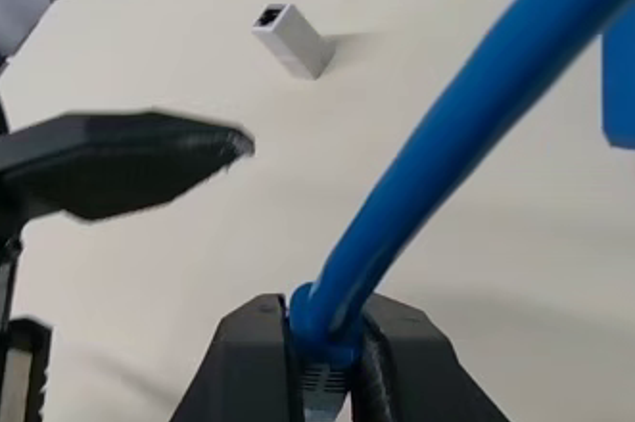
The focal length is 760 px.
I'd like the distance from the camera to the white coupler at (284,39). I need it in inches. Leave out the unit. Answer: 13.0
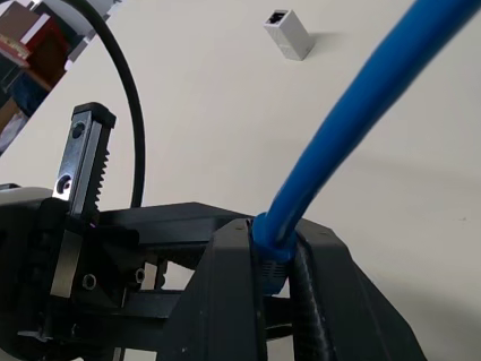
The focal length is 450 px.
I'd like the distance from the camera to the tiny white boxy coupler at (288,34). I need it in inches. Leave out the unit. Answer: 12.2
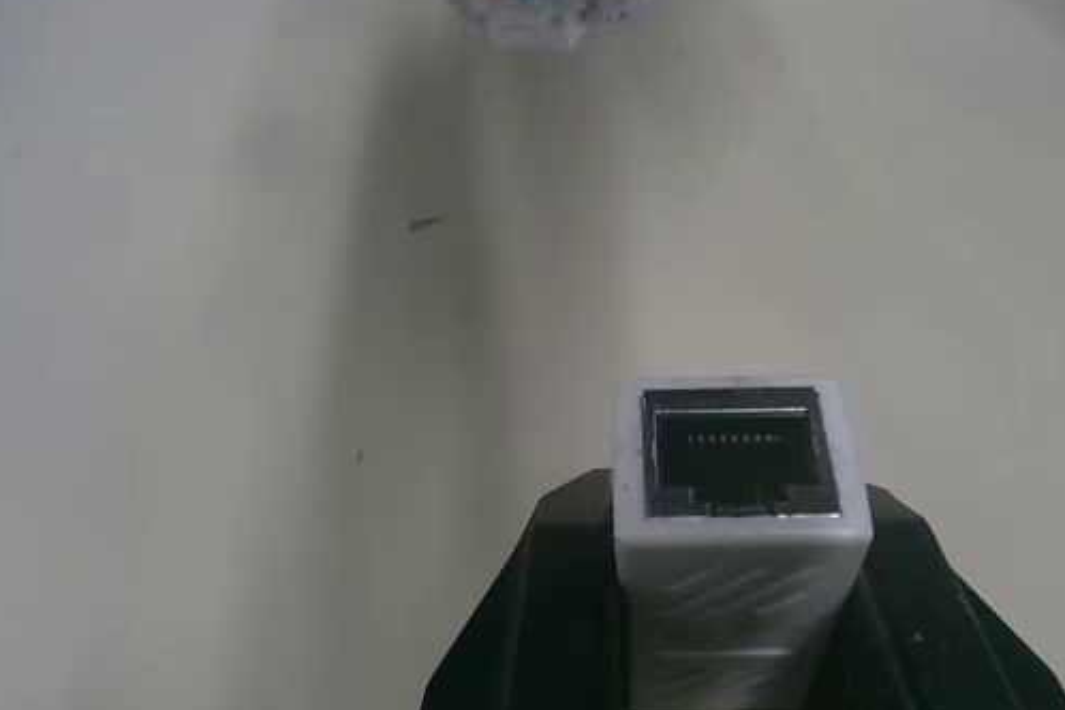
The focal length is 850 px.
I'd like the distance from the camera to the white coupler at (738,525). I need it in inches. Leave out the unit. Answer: 2.7
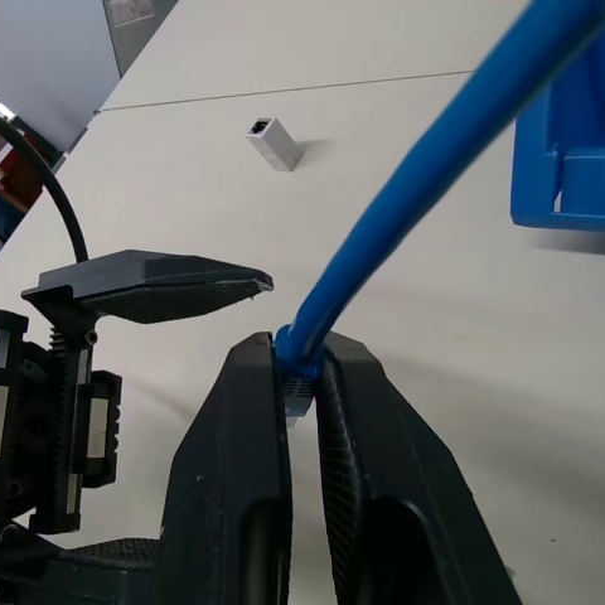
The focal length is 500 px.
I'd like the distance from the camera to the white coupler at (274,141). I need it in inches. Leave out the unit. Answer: 12.4
